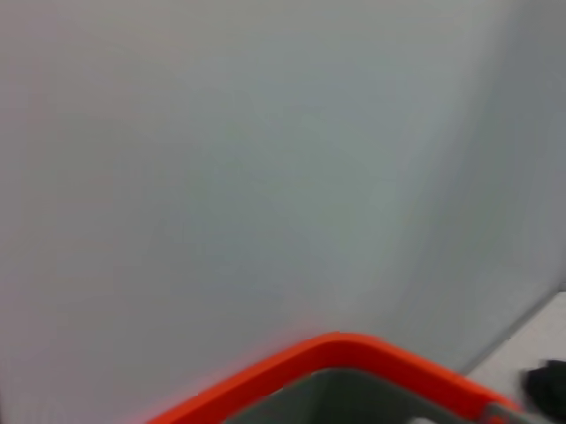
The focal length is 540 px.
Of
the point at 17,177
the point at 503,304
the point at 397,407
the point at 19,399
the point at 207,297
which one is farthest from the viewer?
the point at 503,304

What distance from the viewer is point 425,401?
35.6cm

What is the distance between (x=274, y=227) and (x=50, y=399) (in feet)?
0.503

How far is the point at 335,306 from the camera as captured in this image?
1.361 feet

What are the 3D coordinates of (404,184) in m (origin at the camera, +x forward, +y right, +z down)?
(0.427, 0.101, -0.025)

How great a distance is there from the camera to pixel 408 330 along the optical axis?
510 mm

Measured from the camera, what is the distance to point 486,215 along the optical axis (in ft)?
1.831

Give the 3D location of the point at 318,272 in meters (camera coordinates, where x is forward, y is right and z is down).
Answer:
(0.385, 0.030, 0.041)

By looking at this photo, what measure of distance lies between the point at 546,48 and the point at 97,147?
472mm

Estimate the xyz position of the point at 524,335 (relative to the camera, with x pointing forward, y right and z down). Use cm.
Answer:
(68.8, 31.3, 15.2)

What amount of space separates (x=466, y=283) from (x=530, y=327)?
7.79 inches

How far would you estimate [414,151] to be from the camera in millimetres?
423

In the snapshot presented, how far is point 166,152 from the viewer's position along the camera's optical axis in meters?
0.263

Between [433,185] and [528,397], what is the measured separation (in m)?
0.210

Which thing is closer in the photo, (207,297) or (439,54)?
(207,297)

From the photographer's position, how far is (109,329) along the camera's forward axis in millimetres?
276

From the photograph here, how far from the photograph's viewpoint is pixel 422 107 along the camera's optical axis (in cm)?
41.0

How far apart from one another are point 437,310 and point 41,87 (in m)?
0.440

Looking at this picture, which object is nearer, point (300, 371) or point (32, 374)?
point (32, 374)

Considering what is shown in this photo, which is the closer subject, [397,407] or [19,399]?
[19,399]

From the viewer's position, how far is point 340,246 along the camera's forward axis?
0.393m

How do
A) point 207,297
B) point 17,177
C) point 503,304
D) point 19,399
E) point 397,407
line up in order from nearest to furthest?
point 17,177 < point 19,399 < point 207,297 < point 397,407 < point 503,304

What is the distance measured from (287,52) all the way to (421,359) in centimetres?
21.4
